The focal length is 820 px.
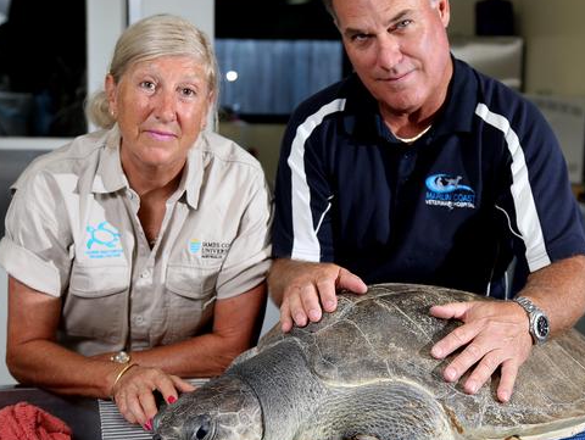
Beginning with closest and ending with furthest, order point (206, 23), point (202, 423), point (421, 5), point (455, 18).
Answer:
point (202, 423)
point (421, 5)
point (206, 23)
point (455, 18)

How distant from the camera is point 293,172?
176cm

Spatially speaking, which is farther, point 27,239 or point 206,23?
point 206,23

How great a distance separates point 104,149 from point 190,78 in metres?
0.28

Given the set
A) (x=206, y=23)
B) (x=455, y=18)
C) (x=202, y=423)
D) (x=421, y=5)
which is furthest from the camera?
(x=455, y=18)

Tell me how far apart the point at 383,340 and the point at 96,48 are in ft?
7.67

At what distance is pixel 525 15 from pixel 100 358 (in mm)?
4510

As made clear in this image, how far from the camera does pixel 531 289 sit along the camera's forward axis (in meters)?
1.47

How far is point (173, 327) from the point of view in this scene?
1.83 metres

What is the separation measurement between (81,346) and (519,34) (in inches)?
175

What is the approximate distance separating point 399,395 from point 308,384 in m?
0.13

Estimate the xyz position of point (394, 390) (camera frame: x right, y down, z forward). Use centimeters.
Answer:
(15, 25, 121)

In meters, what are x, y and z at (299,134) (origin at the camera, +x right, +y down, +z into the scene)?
(0.01, -0.18, 1.77)

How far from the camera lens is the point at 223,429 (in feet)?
3.67

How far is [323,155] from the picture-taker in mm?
1749

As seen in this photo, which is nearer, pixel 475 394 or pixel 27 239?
pixel 475 394

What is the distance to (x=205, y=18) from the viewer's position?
3.23 metres

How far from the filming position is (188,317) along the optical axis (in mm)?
1829

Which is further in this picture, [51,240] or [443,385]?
[51,240]

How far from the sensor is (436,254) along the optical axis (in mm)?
1708

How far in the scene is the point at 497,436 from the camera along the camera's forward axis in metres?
1.20

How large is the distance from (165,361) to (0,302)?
1833 mm

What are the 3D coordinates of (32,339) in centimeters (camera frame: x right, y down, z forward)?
(-54, 25, 171)
